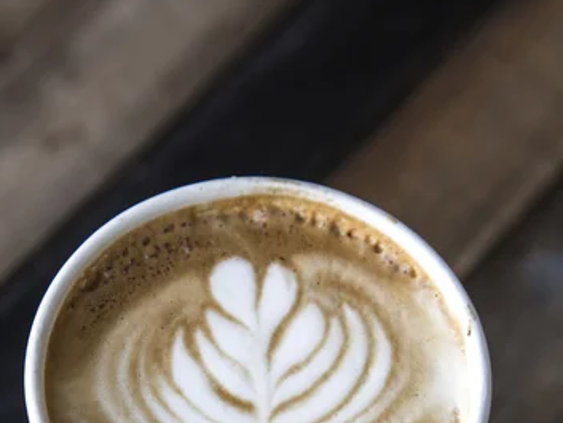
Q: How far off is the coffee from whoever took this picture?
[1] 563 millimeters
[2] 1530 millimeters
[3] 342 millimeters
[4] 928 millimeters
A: 3
